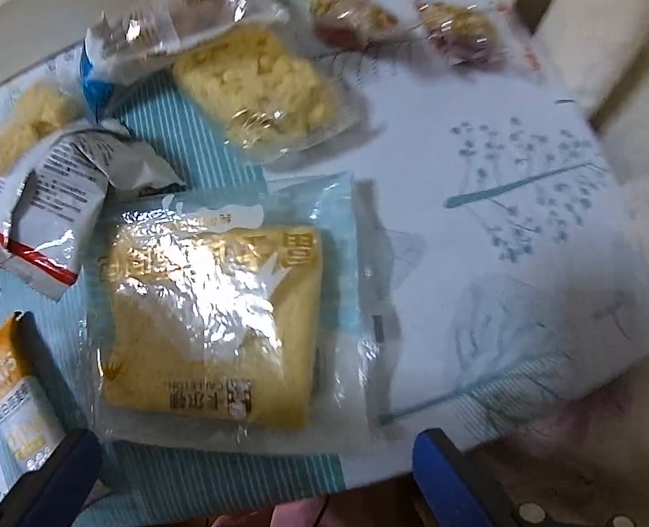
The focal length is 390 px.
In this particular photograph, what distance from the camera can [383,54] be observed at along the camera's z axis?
0.728ft

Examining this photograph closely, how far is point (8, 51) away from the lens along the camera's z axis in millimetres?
197

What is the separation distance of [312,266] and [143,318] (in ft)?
0.271

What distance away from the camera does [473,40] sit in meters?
0.194

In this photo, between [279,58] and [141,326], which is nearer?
[141,326]

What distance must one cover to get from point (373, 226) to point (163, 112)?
0.485 feet

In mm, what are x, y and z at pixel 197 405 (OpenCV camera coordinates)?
(-56, 63, 155)

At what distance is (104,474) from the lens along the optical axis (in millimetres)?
169

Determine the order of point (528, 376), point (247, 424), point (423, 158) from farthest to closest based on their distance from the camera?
point (423, 158) → point (528, 376) → point (247, 424)

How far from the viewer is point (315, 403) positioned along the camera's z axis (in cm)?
17.7

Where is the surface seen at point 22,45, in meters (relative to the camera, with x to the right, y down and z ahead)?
(-0.225, -0.193, 0.199)

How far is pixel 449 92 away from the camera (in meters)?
0.216

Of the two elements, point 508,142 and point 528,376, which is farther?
point 508,142

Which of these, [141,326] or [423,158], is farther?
[423,158]

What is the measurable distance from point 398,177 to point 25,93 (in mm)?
258

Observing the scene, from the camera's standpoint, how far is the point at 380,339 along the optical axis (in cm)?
18.6

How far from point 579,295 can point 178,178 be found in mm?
241

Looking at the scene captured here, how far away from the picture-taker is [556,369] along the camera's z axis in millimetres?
182

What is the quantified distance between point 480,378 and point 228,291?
0.133m

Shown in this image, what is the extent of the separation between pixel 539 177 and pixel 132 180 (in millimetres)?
231

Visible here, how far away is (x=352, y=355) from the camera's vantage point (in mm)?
185

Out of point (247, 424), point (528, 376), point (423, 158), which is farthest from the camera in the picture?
point (423, 158)

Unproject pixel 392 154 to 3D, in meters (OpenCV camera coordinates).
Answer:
(0.039, -0.061, 0.207)
